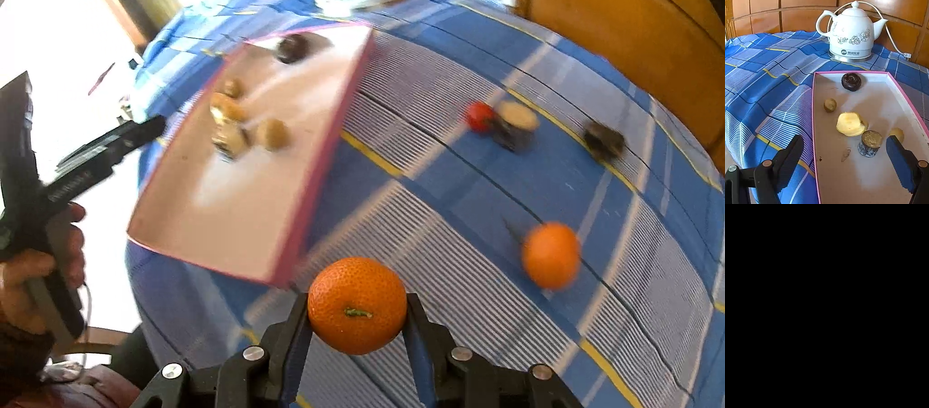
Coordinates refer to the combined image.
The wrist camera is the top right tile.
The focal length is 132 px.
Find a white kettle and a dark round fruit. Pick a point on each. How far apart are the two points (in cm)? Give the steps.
White kettle: at (852, 37), depth ~ 35.2 cm
Dark round fruit: at (851, 82), depth ~ 28.5 cm
Offset in the image plane ~ 14.4 cm
Depth offset = 35.2 - 28.5 = 6.7 cm
Distance = sqrt(offset in the image plane**2 + depth offset**2) = sqrt(14.4**2 + 6.7**2) = 15.9 cm
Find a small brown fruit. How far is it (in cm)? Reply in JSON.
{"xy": [830, 104], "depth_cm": 23.2}
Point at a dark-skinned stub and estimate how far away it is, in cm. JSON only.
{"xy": [870, 143], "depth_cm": 17.5}
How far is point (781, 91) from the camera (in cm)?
27.0
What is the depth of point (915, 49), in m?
0.48
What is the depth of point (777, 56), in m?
0.41
